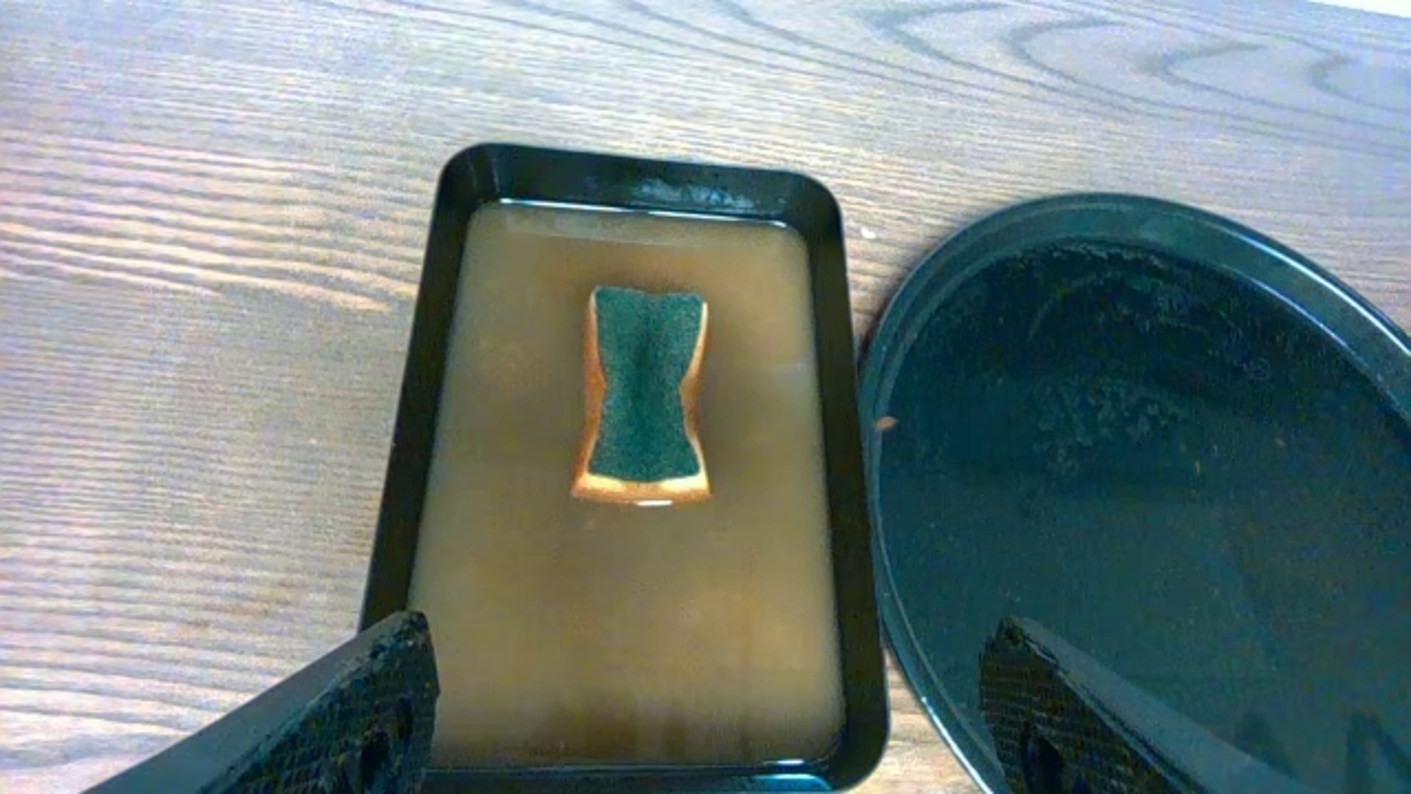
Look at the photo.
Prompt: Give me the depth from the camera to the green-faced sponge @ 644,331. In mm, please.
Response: ~312 mm

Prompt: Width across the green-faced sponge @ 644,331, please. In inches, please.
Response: ~1.9 in

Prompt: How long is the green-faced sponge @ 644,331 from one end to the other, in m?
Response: ~0.093 m

